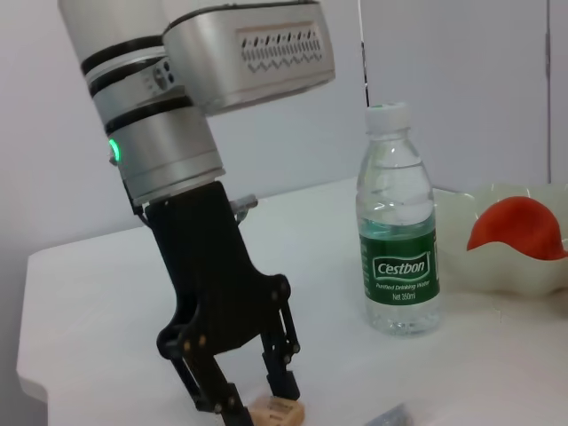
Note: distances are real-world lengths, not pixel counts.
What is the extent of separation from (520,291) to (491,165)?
0.336 m

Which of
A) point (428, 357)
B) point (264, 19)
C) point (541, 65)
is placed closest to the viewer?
point (264, 19)

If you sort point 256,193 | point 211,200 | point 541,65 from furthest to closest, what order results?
point 256,193 → point 541,65 → point 211,200

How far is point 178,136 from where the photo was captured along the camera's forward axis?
0.276m

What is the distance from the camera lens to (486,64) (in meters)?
0.709

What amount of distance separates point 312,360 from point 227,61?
248 mm

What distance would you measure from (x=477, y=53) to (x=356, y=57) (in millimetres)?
289

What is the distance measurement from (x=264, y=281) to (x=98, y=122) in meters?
0.621

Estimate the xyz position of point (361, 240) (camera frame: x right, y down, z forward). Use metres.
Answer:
(0.056, 0.021, 0.421)

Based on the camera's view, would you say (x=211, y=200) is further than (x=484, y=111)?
No

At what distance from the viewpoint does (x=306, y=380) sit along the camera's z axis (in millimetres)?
381

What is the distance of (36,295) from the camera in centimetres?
62.0

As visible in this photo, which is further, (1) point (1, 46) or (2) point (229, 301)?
(1) point (1, 46)

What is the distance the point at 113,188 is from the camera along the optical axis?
85.7 cm

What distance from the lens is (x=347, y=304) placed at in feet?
1.610

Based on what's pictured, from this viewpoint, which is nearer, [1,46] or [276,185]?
[1,46]

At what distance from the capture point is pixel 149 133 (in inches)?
10.74

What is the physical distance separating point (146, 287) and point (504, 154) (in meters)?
0.488

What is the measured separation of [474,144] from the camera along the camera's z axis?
30.21 inches

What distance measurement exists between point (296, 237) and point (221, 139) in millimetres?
284

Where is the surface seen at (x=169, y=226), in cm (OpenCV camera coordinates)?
(-6.2, 0.6, 27.7)

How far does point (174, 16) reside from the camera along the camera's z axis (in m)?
0.836

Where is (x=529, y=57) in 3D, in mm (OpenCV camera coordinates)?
(284, -186, 644)
